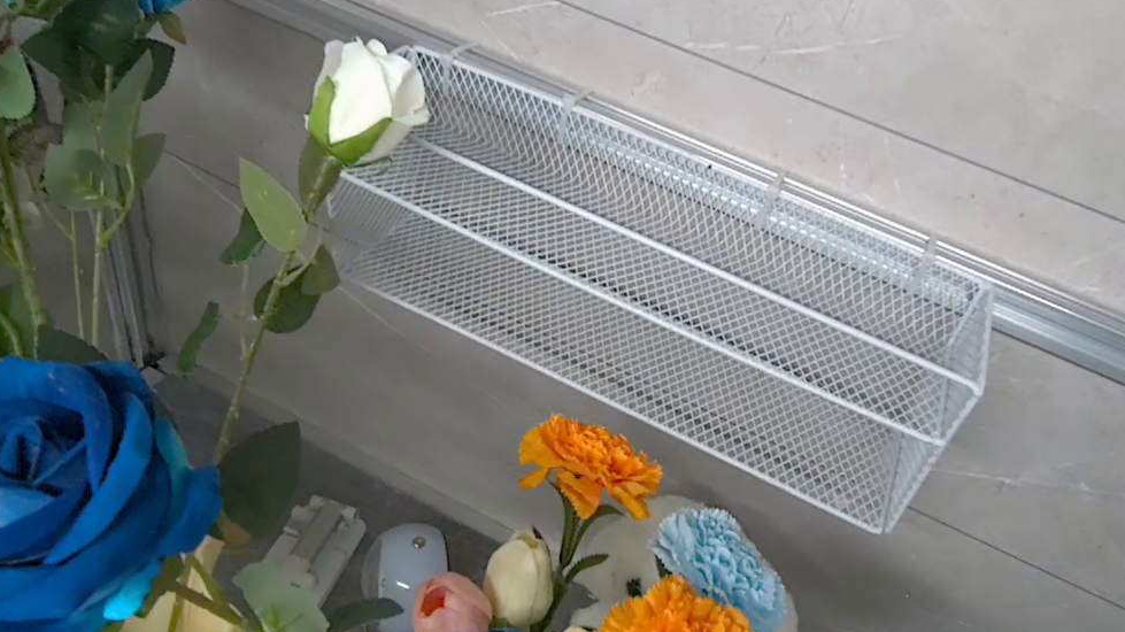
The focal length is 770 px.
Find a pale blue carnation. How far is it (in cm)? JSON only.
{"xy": [702, 547], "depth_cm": 35.8}
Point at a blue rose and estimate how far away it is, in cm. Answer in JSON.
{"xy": [51, 495], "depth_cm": 17.6}
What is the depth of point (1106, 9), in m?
0.408
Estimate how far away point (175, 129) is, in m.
0.716
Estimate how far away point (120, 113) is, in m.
0.390
